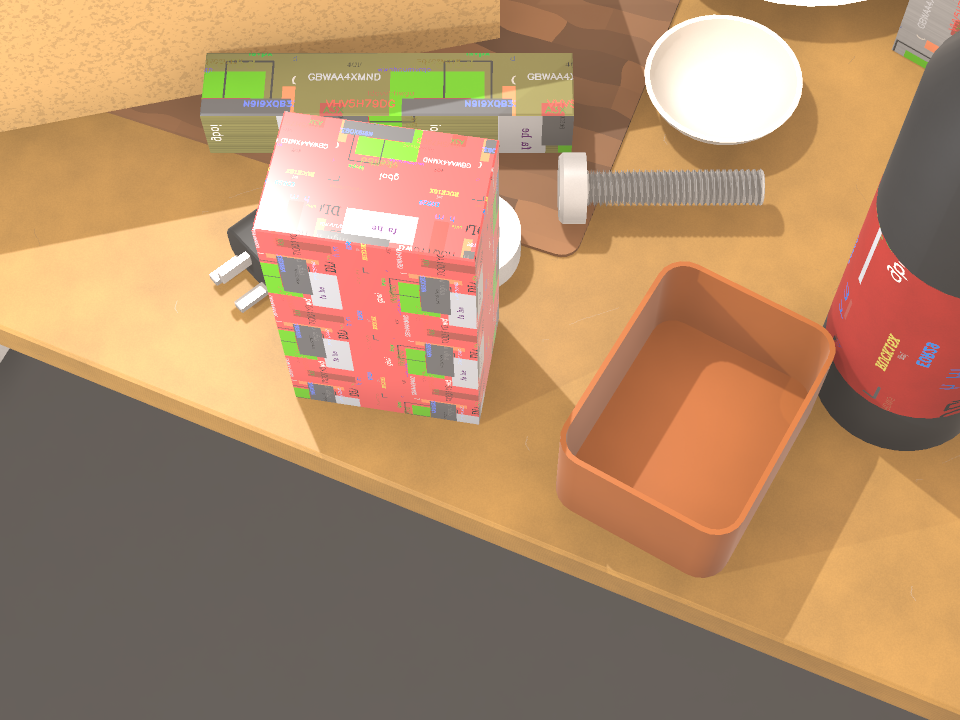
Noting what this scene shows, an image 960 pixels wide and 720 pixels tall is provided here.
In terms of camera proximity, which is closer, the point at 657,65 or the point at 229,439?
the point at 657,65

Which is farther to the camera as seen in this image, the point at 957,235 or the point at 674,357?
the point at 674,357

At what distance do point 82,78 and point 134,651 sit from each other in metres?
0.969

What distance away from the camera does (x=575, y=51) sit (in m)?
0.902

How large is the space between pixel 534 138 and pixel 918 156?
28.6 cm

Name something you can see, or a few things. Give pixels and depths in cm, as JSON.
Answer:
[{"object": "box", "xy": [383, 263], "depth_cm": 66.7}, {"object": "bowl", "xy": [723, 79], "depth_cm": 89.1}]

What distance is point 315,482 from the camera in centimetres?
177.6

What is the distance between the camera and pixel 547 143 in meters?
0.862

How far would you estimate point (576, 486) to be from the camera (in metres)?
0.748

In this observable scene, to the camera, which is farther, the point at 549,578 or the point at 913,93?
the point at 549,578

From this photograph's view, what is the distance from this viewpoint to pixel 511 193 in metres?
0.859

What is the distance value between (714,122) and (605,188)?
0.295 feet

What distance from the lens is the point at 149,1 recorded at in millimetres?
815

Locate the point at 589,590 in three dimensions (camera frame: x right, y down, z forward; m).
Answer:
(0.120, 0.253, 1.716)

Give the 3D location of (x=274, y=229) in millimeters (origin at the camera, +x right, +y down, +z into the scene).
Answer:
(-87, -55, 660)

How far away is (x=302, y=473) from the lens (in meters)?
1.781

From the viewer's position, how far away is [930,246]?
637 millimetres

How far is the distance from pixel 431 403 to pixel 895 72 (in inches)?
13.41
